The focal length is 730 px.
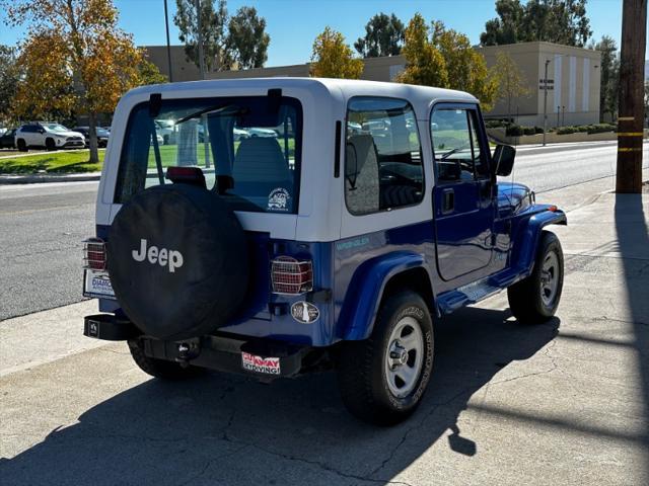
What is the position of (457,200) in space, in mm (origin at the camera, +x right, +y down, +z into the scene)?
(924, -292, 5051)

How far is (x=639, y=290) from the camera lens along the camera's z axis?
24.7 ft

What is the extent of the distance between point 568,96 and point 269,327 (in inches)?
3091

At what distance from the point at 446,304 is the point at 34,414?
2727 mm

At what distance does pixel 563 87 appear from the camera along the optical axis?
7500 cm

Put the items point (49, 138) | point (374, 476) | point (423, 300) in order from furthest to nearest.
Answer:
1. point (49, 138)
2. point (423, 300)
3. point (374, 476)

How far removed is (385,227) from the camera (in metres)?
4.26

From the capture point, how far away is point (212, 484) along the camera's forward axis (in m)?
3.64

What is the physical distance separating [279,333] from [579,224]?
9.45m

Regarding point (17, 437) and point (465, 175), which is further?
point (465, 175)

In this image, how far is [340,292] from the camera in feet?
12.7

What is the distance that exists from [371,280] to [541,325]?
2973 mm

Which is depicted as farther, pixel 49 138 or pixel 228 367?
pixel 49 138

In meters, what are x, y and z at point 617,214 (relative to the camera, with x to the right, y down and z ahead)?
(5.28, -0.52, 13.16)

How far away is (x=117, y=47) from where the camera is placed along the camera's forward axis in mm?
28141

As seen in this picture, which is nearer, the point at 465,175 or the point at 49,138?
the point at 465,175

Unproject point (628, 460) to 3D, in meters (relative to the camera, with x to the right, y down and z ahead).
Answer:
(1.59, 1.14, 3.81)

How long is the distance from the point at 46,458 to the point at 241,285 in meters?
1.46

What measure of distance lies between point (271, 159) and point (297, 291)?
0.77 metres

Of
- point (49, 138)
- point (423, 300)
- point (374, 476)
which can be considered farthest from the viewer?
point (49, 138)

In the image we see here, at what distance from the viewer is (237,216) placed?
13.1ft

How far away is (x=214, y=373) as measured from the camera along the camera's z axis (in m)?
5.34

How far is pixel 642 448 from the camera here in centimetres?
395
